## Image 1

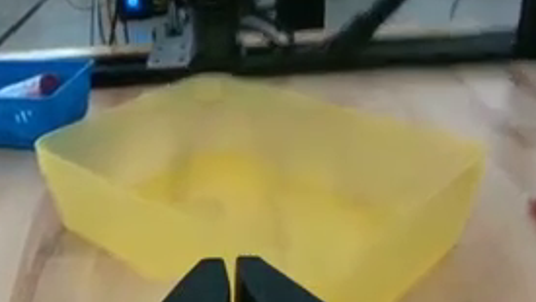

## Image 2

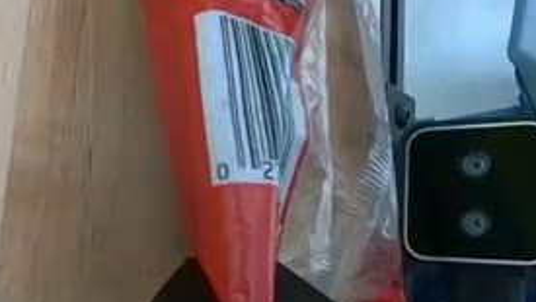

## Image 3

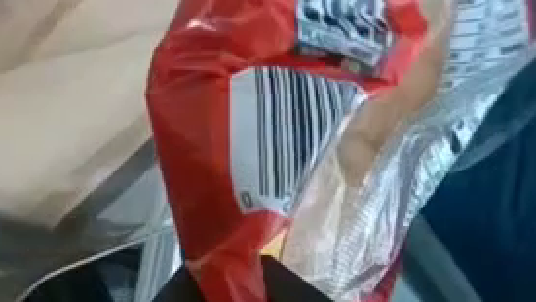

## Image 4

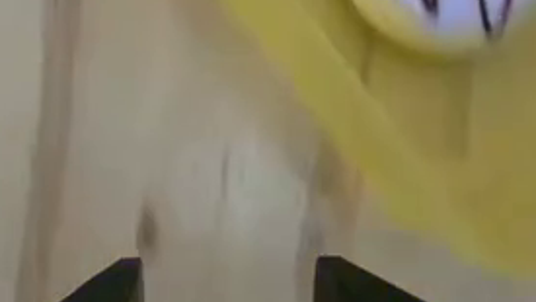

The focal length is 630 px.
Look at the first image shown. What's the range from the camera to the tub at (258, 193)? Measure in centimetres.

approximately 50cm

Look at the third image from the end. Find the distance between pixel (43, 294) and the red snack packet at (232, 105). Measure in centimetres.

approximately 5cm

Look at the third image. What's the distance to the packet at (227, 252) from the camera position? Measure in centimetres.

approximately 9cm

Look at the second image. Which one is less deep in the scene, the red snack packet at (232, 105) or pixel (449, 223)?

the red snack packet at (232, 105)

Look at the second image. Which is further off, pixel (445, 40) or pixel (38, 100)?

pixel (445, 40)

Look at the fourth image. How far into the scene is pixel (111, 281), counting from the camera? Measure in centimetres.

approximately 9cm

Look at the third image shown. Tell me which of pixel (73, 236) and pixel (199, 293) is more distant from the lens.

pixel (73, 236)

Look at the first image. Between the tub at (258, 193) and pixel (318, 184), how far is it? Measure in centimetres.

approximately 5cm

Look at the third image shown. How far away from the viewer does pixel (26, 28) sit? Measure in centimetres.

approximately 22cm

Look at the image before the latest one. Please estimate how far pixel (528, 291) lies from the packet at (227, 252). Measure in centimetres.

approximately 76cm

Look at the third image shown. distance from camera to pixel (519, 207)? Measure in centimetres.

approximately 78cm

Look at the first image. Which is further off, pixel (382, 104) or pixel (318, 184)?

pixel (382, 104)

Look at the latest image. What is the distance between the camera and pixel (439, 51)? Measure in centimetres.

approximately 26cm

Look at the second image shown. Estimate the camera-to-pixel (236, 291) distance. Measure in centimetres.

approximately 8cm

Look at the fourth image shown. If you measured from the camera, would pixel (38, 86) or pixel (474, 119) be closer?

pixel (38, 86)

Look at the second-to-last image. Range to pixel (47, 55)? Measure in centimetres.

approximately 23cm

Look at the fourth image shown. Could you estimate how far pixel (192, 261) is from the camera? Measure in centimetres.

approximately 24cm

